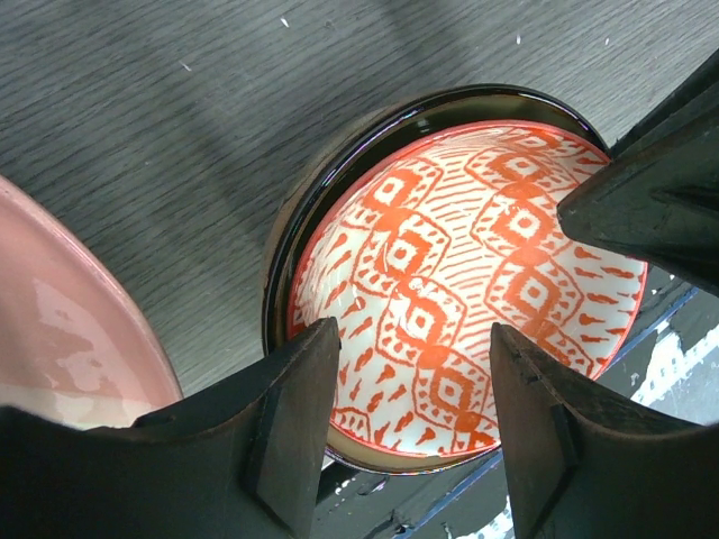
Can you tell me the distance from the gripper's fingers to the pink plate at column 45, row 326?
roughly 9 centimeters
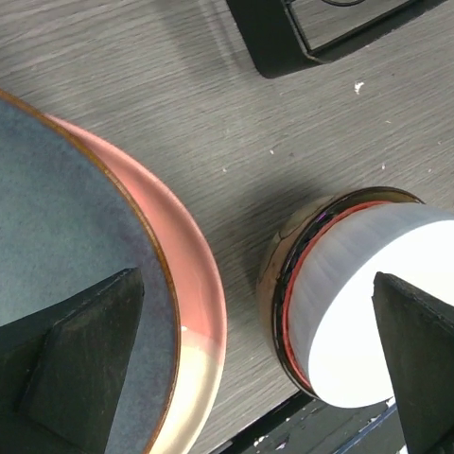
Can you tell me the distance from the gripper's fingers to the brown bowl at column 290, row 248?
roughly 6 centimeters
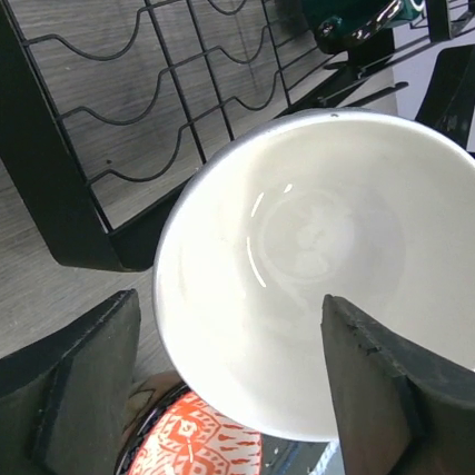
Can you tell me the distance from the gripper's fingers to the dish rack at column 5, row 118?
roughly 12 centimeters
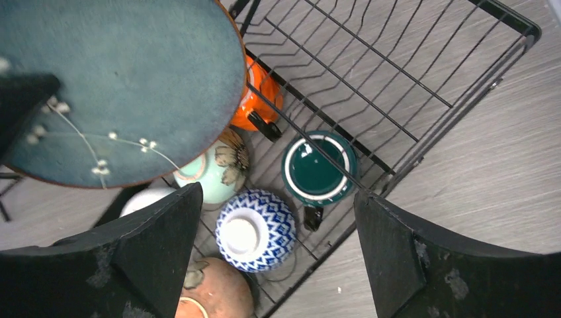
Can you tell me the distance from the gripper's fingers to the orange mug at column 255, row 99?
roughly 21 centimeters
